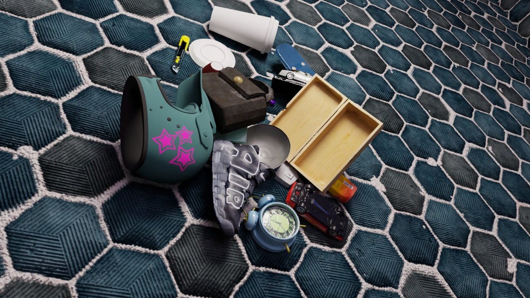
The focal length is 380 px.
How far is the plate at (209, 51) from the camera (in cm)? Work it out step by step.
Opposite edges: (188, 53), (233, 53)
Physical size parallel to the image plane ~ 14.4 cm
Size in pixels = 233 - 188 = 45 px
Distance from the camera = focal length * physical size / size in pixels = 380 * 14.4 / 45 = 121.6 cm
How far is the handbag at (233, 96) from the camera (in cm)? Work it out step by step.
Opposite edges: (211, 108), (272, 88)
Physical size parallel to the image plane ~ 17.0 cm
Size in pixels = sqrt((272 - 211)**2 + (108 - 88)**2) = 64 px
Distance from the camera = focal length * physical size / size in pixels = 380 * 17.0 / 64 = 100.9 cm
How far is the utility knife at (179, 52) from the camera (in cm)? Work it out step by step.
Opposite edges: (187, 35), (174, 73)
Physical size parallel to the image plane ~ 12.2 cm
Size in pixels = sqrt((187 - 174)**2 + (73 - 35)**2) = 40 px
Distance from the camera = focal length * physical size / size in pixels = 380 * 12.2 / 40 = 115.9 cm
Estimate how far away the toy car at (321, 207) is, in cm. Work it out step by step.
Opposite edges: (289, 190), (346, 229)
Physical size parallel to the image plane ~ 18.4 cm
Size in pixels = sqrt((346 - 289)**2 + (229 - 190)**2) = 69 px
Distance from the camera = focal length * physical size / size in pixels = 380 * 18.4 / 69 = 101.3 cm
